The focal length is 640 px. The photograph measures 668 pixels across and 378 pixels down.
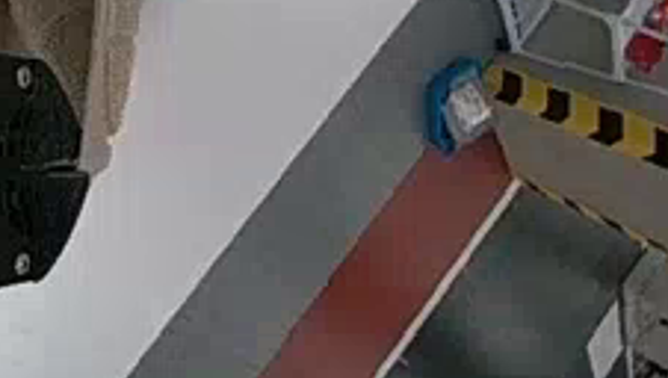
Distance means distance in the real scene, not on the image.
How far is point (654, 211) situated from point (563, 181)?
0.401 metres

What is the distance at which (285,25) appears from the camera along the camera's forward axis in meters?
0.480

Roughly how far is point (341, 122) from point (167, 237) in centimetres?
146.9

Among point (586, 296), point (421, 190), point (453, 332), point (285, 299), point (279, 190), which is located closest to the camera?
point (279, 190)

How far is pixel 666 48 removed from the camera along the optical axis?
7.100 feet

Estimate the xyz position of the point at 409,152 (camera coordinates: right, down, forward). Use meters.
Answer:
(0.263, -0.133, 2.290)

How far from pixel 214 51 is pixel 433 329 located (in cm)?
296.5

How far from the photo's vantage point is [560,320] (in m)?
5.109

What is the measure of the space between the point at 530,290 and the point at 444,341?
1.006 meters

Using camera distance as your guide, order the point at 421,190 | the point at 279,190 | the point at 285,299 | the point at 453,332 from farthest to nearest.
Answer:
the point at 453,332
the point at 421,190
the point at 285,299
the point at 279,190

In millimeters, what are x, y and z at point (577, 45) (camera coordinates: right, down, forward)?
(848, -503, 2263)

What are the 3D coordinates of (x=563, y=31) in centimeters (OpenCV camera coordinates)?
(81.9, -57.0, 232.2)

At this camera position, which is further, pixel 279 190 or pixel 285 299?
pixel 285 299

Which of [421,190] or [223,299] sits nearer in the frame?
[223,299]

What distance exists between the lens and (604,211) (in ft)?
8.898

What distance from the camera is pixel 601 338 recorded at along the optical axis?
668.8cm

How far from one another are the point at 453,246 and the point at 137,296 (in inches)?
101.62

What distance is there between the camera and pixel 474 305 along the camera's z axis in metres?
3.526

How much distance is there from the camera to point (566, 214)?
3971mm

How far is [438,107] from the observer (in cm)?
218.6

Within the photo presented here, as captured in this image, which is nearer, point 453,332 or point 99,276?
point 99,276

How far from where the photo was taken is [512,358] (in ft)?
15.102

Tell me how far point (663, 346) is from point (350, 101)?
700.4cm
